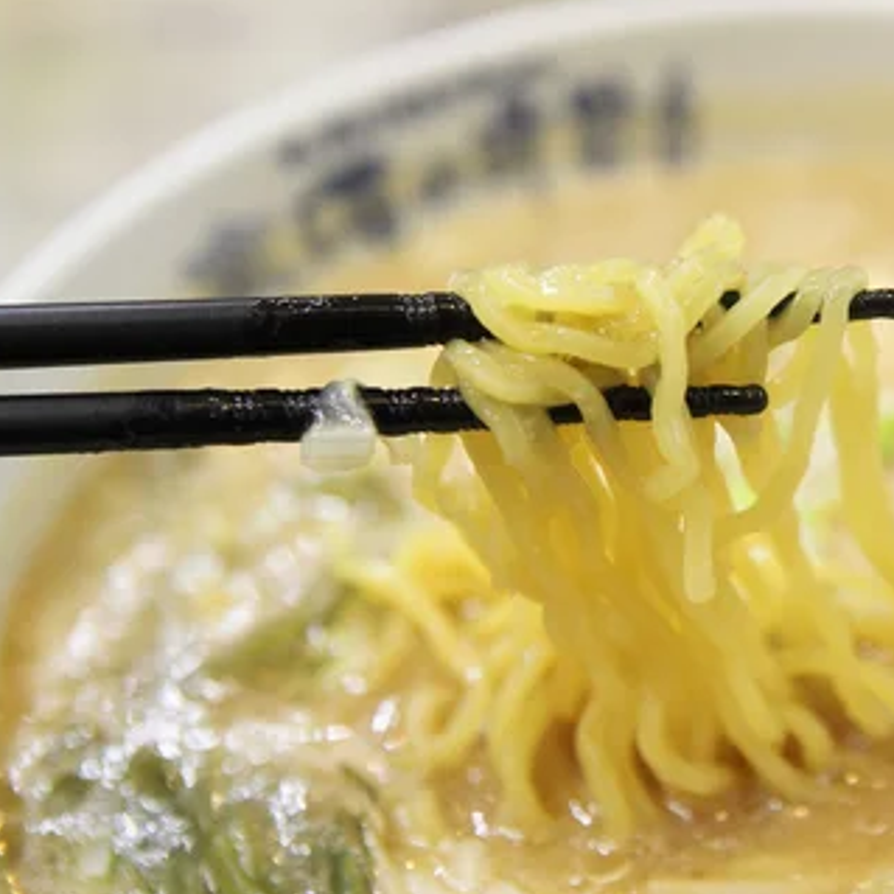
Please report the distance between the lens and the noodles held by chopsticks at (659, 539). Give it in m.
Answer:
Somewhere near 0.237 metres.
